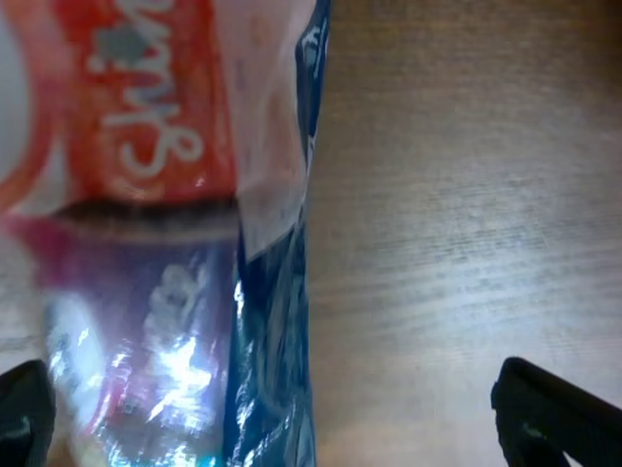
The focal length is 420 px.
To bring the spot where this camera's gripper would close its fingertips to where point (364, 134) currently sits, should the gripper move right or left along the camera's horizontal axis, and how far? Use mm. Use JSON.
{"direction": "right", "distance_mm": 22}

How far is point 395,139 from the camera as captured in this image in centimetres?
13.5

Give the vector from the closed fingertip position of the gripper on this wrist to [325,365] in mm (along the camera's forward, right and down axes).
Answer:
(80, 12, 21)

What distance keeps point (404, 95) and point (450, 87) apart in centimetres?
1.4

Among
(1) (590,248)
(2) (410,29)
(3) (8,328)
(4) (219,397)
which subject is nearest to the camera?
(4) (219,397)

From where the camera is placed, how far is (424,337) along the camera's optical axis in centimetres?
17.6

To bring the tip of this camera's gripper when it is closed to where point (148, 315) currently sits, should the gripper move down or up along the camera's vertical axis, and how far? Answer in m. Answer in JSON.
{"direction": "up", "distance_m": 0.019}

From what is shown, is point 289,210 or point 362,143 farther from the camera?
point 362,143

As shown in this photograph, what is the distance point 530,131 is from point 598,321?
0.327 feet

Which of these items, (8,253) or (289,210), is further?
(8,253)

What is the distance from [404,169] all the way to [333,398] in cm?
10.6

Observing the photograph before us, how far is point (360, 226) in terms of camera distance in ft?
0.483

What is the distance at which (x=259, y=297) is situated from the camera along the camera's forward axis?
0.080 metres

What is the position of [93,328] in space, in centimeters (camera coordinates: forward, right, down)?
(7.7, -4.1, 1.8)

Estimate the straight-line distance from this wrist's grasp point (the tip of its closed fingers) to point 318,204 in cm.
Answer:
6.4

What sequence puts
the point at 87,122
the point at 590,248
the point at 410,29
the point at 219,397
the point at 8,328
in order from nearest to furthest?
1. the point at 87,122
2. the point at 219,397
3. the point at 410,29
4. the point at 8,328
5. the point at 590,248

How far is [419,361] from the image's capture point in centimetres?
18.2

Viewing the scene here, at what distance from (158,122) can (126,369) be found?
0.050 meters

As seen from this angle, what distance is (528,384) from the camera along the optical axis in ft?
0.281

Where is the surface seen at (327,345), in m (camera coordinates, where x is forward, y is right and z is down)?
(0.170, 0.006, 0.045)

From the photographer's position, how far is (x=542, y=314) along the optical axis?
0.180 meters

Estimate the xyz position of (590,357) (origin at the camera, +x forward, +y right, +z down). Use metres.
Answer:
(0.198, 0.128, 0.057)

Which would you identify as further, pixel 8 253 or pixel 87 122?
pixel 8 253

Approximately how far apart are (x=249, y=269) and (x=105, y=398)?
0.043 meters

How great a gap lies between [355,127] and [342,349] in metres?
0.090

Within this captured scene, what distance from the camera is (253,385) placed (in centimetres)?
8.8

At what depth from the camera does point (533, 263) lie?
0.167 m
